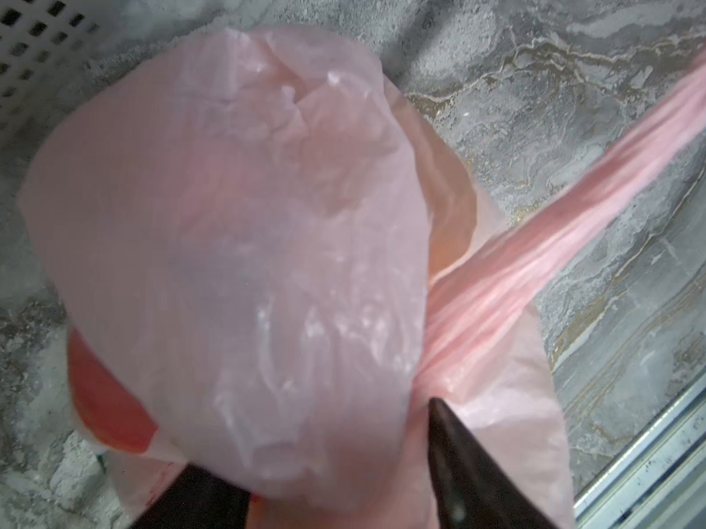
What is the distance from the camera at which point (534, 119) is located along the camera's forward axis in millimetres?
185

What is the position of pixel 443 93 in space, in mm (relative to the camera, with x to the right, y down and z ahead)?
(54, -97, 175)

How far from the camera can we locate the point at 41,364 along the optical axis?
0.180m

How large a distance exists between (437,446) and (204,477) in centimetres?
5.2

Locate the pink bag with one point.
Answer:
[226, 206]

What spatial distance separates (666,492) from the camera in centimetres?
25.7

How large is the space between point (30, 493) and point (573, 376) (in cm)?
38.1

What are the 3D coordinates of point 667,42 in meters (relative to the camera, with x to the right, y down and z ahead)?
(0.198, -0.130, 0.185)

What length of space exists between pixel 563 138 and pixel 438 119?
0.274 ft

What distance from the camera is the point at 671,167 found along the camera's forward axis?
0.202 meters

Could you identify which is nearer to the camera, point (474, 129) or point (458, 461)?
point (458, 461)

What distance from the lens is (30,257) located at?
16.7 centimetres

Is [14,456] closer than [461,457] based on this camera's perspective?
No

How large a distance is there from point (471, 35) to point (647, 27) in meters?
0.114

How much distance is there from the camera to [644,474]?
9.96 inches

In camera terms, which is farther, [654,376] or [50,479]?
[654,376]

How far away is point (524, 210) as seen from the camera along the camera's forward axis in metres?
0.197

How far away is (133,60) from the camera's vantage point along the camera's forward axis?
15.2cm
